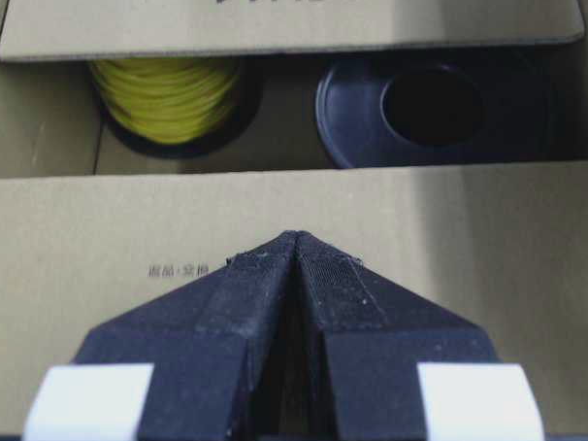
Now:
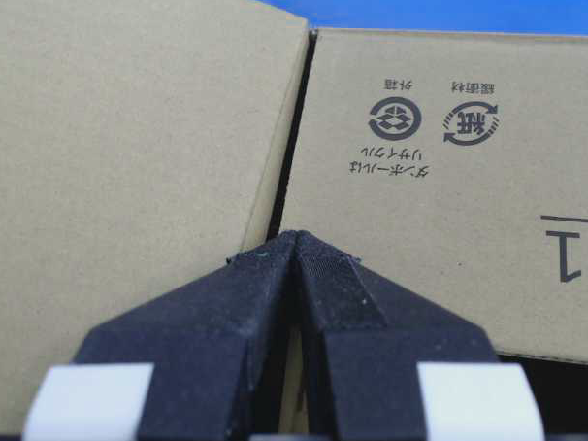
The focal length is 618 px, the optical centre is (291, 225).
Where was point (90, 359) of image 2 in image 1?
on the gripper
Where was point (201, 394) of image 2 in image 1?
on the gripper
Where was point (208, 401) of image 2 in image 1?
on the gripper
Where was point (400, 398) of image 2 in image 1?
on the gripper
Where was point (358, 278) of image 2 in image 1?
on the gripper
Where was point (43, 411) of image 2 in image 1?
on the gripper
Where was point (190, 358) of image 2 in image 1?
on the gripper
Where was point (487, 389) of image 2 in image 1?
on the gripper
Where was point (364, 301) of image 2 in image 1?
on the gripper
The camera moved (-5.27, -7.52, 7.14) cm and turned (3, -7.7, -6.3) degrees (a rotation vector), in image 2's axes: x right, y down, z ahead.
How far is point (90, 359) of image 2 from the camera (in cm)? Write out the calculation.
Same point in image 1: it moves with the camera, so can't triangulate
Depth ≈ 7.2 cm
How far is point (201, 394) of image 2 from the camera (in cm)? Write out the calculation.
Same point in image 1: it moves with the camera, so can't triangulate
Depth ≈ 6.7 cm
